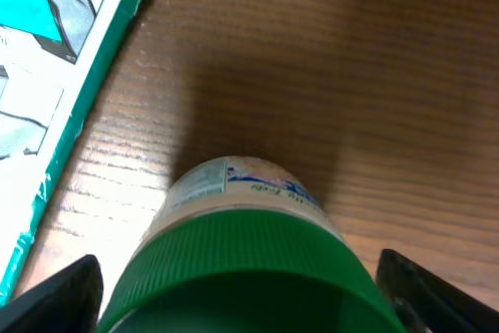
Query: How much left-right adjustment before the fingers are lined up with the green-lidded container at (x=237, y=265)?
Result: right 1 mm
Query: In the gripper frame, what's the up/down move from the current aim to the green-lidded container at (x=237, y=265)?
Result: up 32 mm
